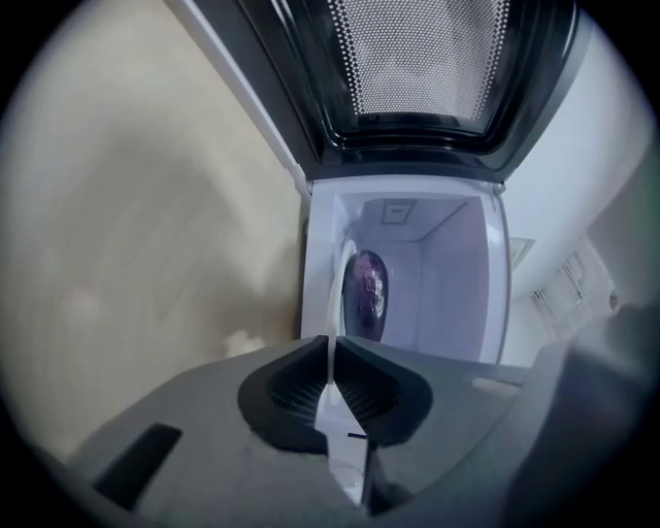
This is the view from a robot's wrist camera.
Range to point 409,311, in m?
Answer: Around 0.366 meters.
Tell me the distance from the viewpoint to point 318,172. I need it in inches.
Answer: Around 6.4 inches.
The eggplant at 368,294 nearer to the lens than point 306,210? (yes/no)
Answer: Yes.
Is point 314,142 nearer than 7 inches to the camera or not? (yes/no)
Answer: Yes.
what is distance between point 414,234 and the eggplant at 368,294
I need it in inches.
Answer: Around 11.4 inches.
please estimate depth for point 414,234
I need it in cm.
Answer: Around 35.2 centimeters.
